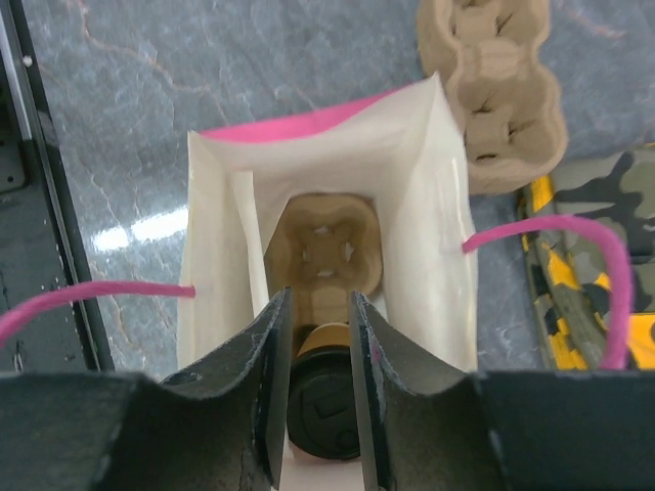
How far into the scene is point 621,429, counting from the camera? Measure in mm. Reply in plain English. It's roughly 31mm from the lens.
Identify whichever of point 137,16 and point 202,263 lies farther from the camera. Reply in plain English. Point 137,16 is further.
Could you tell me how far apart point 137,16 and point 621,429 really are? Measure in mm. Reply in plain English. 543mm or so.
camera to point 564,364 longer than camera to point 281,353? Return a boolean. true
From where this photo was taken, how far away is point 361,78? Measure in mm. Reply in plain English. Point 361,78 sits about 443mm away.
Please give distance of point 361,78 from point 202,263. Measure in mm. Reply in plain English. My estimate is 346mm.
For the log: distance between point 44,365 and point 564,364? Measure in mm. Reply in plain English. Roughly 535mm in a straight line.
